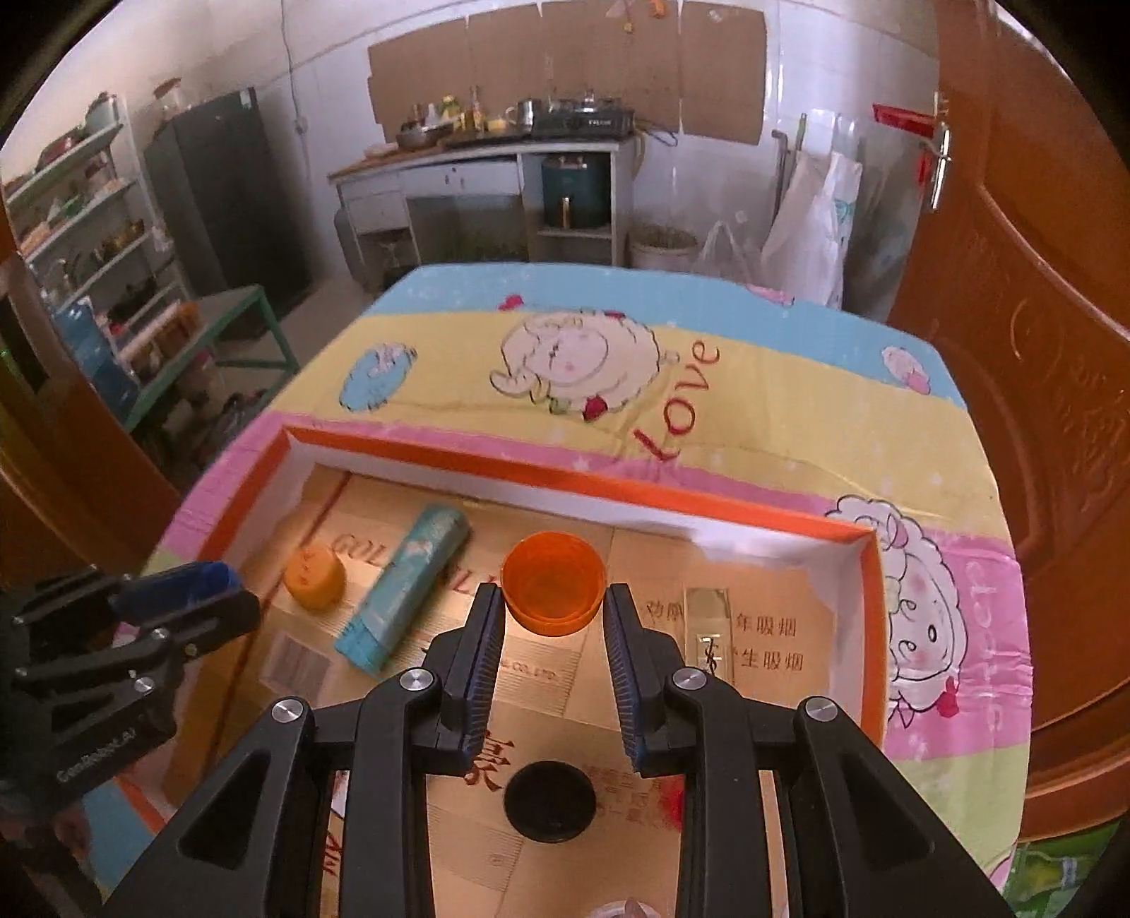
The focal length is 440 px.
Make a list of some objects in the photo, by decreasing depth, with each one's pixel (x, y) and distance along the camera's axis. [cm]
- white plastic bag: [710, 262]; 101.7 cm
- black gas stove: [591, 117]; 101.5 cm
- white plastic bag: [804, 252]; 95.9 cm
- orange bottle cap: [314, 575]; 16.8 cm
- orange-rimmed cardboard box: [803, 594]; 15.6 cm
- teal tissue packet: [373, 634]; 15.0 cm
- black round lid: [548, 801]; 11.2 cm

